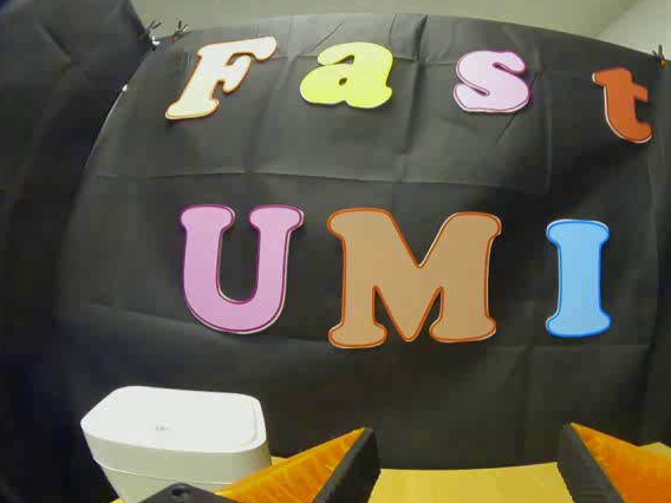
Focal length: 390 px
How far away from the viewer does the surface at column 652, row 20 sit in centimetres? Approx. 84.1cm
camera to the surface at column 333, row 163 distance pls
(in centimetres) Approx. 76.5cm
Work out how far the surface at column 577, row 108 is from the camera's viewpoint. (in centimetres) Approx. 65.1cm
